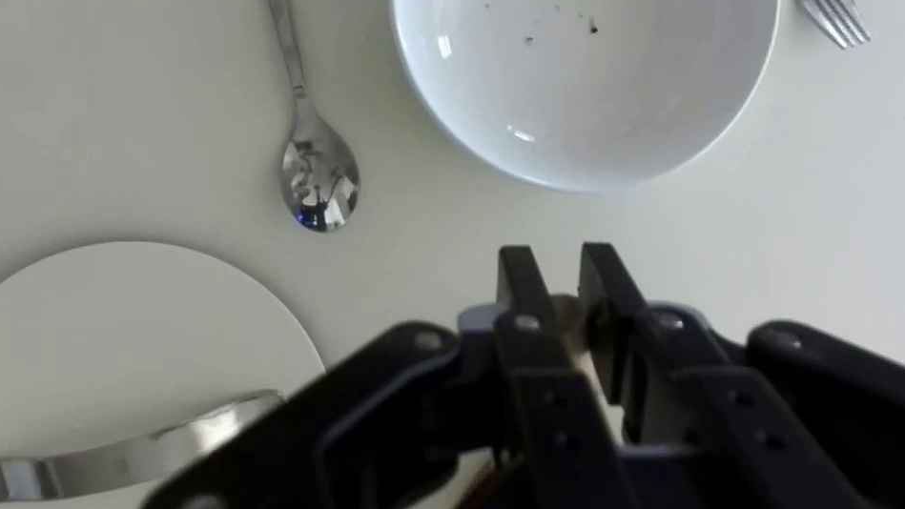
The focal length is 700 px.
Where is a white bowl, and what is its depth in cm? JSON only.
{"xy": [586, 110], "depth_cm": 36.5}
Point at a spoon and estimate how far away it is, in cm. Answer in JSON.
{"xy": [318, 178], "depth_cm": 34.3}
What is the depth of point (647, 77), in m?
0.363
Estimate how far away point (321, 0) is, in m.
0.356
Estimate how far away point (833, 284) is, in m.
0.401
